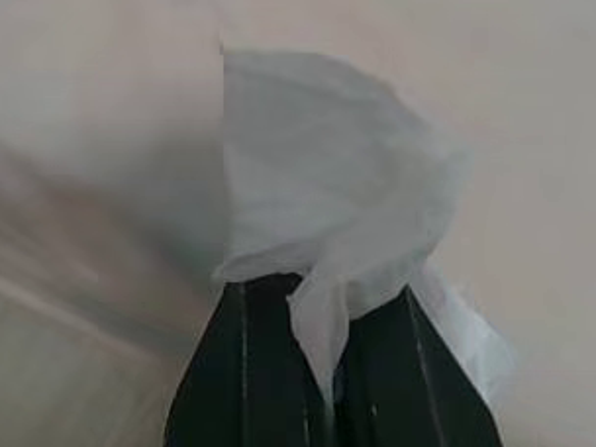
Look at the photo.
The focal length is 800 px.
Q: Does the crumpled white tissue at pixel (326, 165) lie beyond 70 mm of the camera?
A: yes
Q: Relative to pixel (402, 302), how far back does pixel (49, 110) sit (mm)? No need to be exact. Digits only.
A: 160
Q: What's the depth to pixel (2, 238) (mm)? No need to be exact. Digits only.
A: 283
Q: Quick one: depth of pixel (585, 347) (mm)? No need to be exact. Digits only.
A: 231
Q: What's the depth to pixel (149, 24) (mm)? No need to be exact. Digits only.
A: 251
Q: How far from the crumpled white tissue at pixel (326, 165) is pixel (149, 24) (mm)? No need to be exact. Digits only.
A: 180
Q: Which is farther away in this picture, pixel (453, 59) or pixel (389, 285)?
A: pixel (453, 59)
